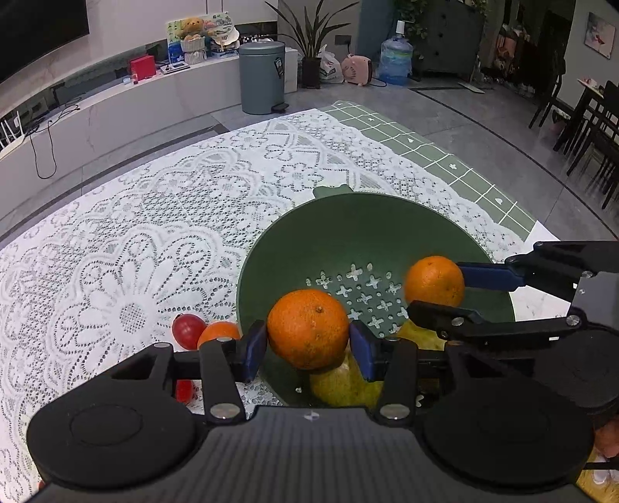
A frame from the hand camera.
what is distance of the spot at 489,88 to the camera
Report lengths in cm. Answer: 271.6
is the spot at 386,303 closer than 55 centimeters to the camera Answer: yes
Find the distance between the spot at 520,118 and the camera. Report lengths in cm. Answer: 208.4
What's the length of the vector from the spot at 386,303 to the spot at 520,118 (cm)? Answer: 309.4
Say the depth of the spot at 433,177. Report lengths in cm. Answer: 41.5
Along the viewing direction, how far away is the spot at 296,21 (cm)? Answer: 144.2
